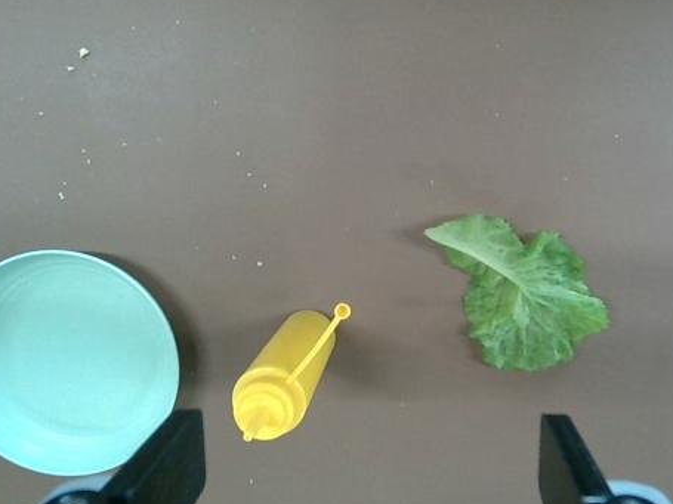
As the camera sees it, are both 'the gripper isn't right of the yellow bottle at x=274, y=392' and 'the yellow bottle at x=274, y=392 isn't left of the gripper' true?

no

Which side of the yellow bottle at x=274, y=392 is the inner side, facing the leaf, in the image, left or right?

right

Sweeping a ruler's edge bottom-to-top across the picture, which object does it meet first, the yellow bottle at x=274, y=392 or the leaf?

the yellow bottle

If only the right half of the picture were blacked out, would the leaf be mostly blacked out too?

yes

